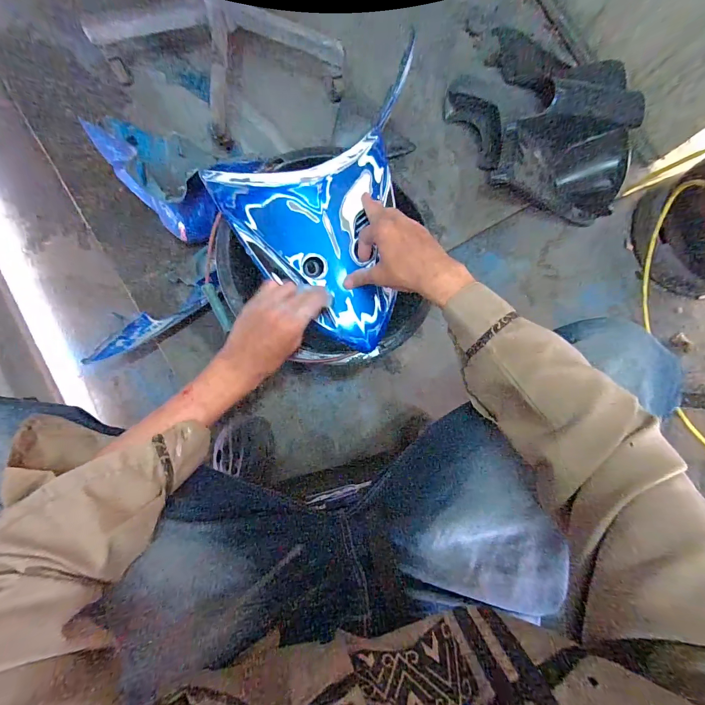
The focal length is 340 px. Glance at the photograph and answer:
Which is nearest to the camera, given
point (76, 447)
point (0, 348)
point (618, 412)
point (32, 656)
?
point (32, 656)

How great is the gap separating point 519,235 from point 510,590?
2.384ft

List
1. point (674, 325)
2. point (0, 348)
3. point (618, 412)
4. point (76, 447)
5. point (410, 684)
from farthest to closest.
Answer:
point (674, 325)
point (0, 348)
point (76, 447)
point (618, 412)
point (410, 684)

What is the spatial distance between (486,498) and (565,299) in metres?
0.653

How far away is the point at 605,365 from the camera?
36.8 centimetres

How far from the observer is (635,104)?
2.358 feet

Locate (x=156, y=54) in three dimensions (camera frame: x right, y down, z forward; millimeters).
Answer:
(-429, -652, 752)

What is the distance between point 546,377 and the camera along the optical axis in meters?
0.318

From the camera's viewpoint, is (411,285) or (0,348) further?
(0,348)

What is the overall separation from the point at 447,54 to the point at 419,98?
142 millimetres

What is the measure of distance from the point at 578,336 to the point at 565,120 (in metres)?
0.624

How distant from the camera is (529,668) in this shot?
0.713 ft

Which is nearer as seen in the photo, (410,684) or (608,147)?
(410,684)

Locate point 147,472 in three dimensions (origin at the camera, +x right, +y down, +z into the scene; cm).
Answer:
(-18.4, 10.8, 30.9)

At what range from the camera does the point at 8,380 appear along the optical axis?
0.603 meters

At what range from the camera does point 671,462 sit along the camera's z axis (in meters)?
0.269

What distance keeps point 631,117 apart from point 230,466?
1091 mm

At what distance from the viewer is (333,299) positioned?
472 mm

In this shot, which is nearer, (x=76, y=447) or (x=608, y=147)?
(x=76, y=447)

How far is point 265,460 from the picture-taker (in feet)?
2.308

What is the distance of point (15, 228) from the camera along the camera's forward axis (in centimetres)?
75.2

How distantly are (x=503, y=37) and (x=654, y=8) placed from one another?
0.305m

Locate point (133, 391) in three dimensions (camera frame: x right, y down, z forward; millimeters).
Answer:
(-476, 85, 746)
